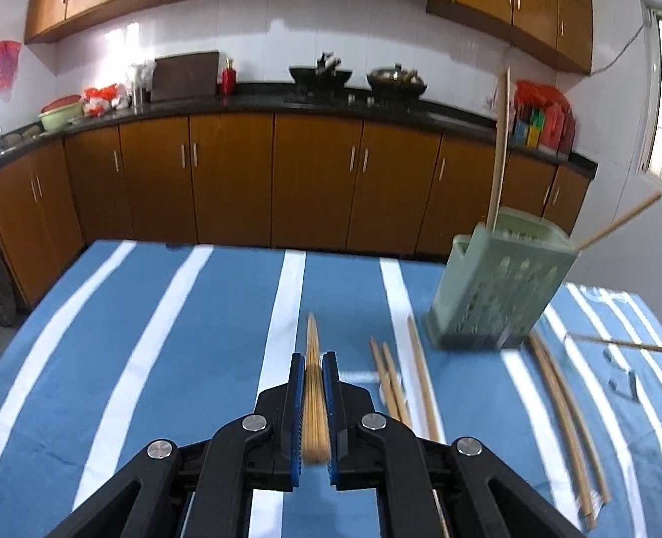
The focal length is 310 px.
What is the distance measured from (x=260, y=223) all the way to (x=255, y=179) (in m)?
0.232

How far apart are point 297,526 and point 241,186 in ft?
4.472

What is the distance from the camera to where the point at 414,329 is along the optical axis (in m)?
0.326

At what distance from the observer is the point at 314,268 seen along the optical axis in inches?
15.74

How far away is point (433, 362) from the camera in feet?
0.957

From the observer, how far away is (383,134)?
4.128ft

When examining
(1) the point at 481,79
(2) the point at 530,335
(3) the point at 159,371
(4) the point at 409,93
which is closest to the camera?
(3) the point at 159,371

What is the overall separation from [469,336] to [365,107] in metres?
1.253

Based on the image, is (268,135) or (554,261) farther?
(268,135)

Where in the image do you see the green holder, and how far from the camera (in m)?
(499, 296), 0.267 m

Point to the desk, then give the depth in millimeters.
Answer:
[196,340], 275 millimeters

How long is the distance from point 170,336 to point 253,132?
45.10 inches

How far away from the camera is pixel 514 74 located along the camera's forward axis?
5.038ft

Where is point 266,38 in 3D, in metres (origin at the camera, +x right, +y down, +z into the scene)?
(-0.345, -1.339, 1.383)

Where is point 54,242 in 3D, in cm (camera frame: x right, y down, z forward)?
(-138.7, -16.0, 107.7)

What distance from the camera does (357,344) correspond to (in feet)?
0.991

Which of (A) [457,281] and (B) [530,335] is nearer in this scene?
(A) [457,281]

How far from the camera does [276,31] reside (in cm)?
136.3

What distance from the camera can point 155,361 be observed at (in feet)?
0.803
